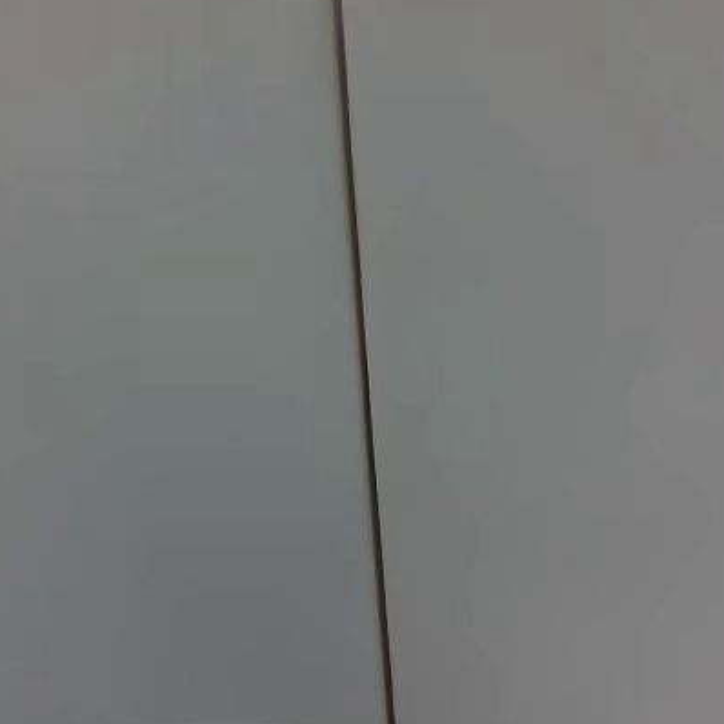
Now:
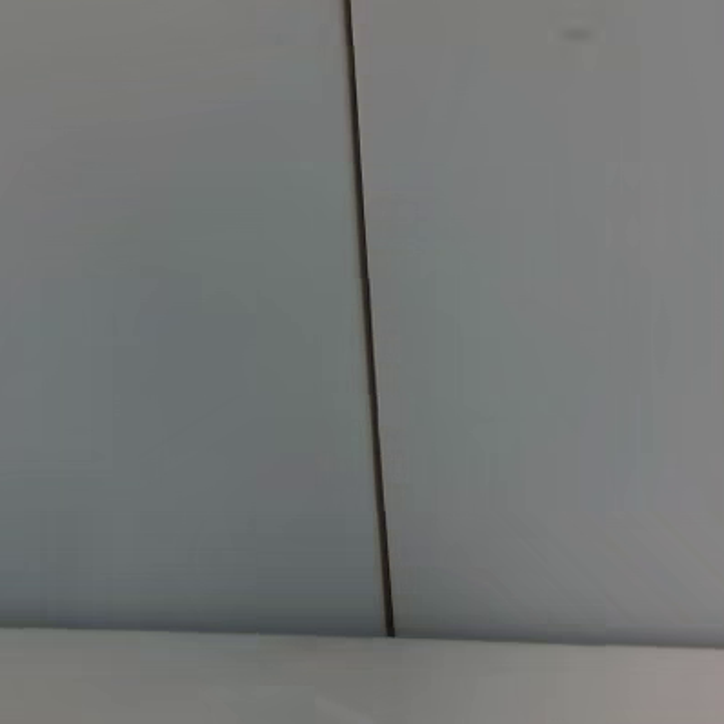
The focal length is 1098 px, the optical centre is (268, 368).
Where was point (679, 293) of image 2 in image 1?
[689, 576]
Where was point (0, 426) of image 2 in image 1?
[10, 687]
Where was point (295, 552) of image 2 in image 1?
out of view
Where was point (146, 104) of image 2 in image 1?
[166, 377]
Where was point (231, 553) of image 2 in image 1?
out of view
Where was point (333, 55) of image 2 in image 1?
[345, 337]
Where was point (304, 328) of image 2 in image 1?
[317, 596]
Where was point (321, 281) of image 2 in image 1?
[333, 549]
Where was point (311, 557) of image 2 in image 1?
out of view
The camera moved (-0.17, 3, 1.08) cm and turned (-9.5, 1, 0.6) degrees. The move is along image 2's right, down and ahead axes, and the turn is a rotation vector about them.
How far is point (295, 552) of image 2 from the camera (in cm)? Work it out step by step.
In image 1: out of view, so can't triangulate
Depth: about 42.4 cm
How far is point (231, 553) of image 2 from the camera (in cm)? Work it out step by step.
In image 1: out of view, so can't triangulate
Depth: about 43.1 cm
